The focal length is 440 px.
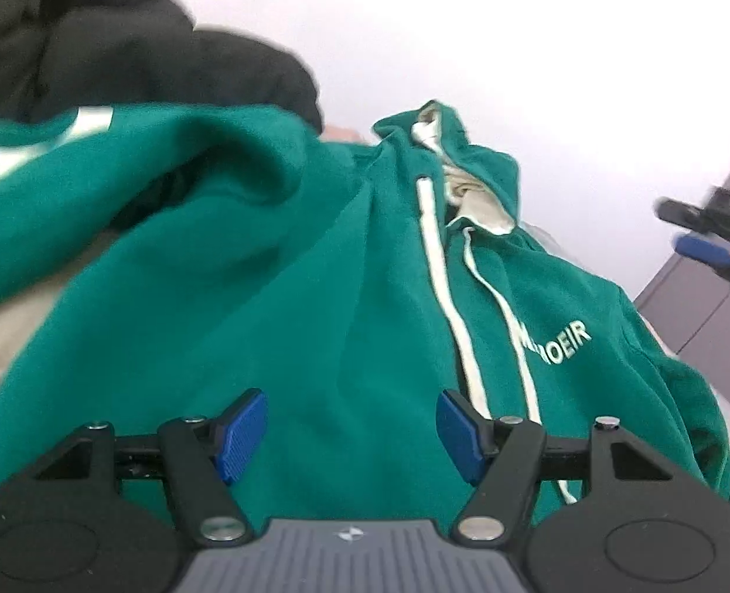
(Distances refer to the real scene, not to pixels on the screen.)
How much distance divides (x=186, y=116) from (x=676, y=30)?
1.854 metres

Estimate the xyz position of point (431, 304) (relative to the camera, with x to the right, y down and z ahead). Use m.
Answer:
(0.049, 0.006, 0.317)

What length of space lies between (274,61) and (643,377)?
1.605ft

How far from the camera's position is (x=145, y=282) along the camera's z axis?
164mm

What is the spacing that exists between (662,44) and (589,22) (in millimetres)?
331

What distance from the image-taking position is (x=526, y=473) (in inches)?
3.01

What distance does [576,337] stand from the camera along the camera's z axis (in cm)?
35.1

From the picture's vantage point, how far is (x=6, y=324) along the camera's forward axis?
133 mm

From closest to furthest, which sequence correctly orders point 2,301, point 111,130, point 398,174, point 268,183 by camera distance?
point 2,301, point 111,130, point 268,183, point 398,174

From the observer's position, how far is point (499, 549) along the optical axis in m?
0.057

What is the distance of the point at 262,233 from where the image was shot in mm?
236

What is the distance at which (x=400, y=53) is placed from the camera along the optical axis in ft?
4.422

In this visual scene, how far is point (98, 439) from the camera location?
8.0cm

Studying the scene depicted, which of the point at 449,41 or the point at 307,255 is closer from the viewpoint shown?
the point at 307,255

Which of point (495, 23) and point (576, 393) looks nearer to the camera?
point (576, 393)

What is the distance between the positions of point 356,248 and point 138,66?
0.814ft

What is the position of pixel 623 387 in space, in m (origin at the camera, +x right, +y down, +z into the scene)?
(0.211, 0.073, 0.306)

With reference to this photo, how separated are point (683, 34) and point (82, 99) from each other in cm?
190.6

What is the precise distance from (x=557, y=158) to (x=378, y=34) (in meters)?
0.793

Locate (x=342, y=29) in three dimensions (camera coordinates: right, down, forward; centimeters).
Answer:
(-7.3, -93.4, 131.7)

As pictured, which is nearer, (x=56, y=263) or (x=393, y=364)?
(x=56, y=263)

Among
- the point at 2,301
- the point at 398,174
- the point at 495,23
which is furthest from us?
the point at 495,23

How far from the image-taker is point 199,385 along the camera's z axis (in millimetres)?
166
